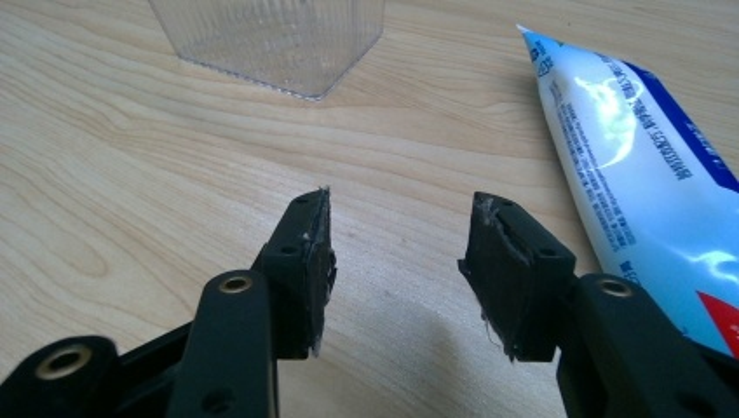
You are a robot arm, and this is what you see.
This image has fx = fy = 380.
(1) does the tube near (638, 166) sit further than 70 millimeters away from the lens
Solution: Yes.
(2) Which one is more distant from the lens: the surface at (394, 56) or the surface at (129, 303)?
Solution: The surface at (394, 56).
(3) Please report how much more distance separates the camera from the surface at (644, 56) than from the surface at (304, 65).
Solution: About 36 millimeters.
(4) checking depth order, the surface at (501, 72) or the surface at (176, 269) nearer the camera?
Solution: The surface at (176, 269).
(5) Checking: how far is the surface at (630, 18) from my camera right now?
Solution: About 237 millimeters.
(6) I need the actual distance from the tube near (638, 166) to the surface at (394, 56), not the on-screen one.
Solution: About 137 millimeters.
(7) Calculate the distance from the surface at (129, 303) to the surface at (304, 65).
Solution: About 122 millimeters.
